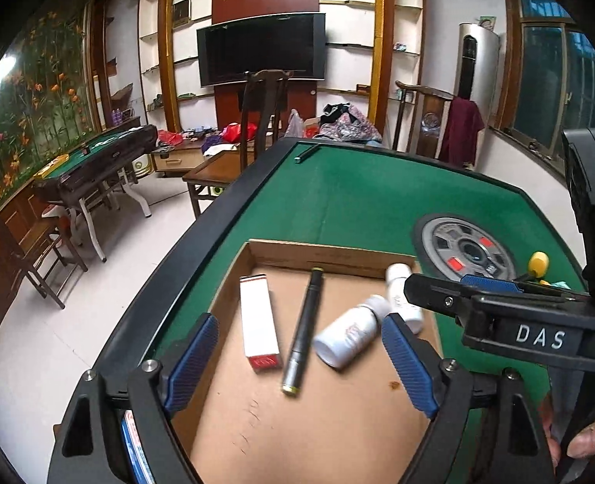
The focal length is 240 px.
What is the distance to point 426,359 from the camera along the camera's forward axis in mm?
71

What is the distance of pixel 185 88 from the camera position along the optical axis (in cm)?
202.5

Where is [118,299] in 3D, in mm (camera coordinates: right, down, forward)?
(-1049, 327, 1073)

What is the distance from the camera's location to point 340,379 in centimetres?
18.0

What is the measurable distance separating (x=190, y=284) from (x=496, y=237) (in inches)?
20.90

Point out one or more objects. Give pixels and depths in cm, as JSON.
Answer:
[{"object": "dark stick", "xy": [307, 155], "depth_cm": 57.4}, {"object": "shallow cardboard box", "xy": [332, 257], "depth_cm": 26.9}, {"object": "dark pen", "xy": [303, 330], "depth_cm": 20.7}]

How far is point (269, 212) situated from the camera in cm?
38.3

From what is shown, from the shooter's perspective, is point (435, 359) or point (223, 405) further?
point (223, 405)

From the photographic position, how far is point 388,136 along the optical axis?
1.99 m

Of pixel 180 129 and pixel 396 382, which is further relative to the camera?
pixel 180 129

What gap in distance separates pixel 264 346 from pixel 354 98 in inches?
88.82

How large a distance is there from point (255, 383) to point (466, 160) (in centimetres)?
139.3

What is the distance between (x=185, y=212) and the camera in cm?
172.4

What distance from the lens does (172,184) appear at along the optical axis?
212.1 centimetres

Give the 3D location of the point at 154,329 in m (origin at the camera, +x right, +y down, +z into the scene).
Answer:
(-0.154, 0.092, 0.208)

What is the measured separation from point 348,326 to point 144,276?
55.96 inches

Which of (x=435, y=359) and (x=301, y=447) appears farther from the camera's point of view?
(x=301, y=447)

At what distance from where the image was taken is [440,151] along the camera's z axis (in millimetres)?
1093
